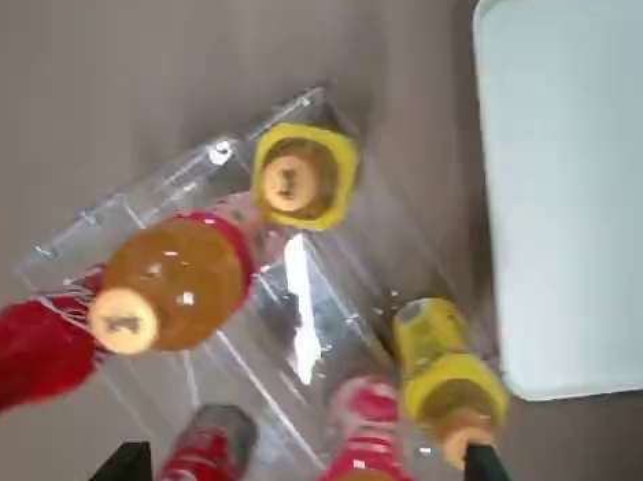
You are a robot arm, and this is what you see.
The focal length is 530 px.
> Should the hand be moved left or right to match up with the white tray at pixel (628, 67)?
Right
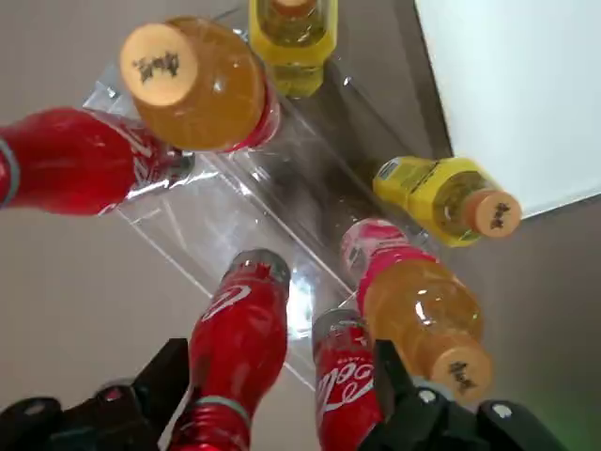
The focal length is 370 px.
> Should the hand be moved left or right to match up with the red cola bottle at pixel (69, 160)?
Left
